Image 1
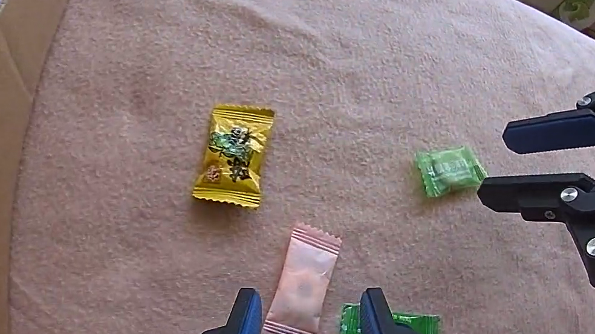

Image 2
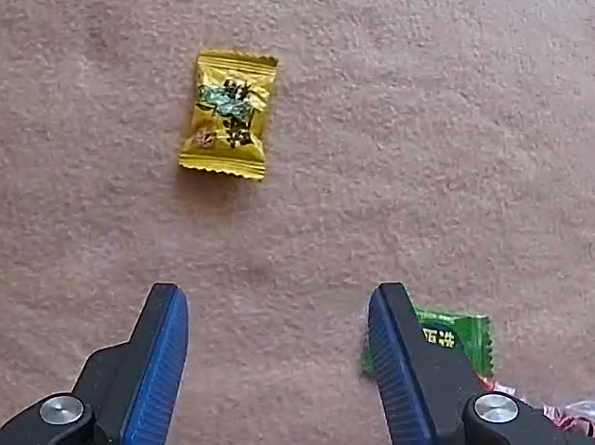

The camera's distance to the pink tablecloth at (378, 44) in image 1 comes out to 20 cm.
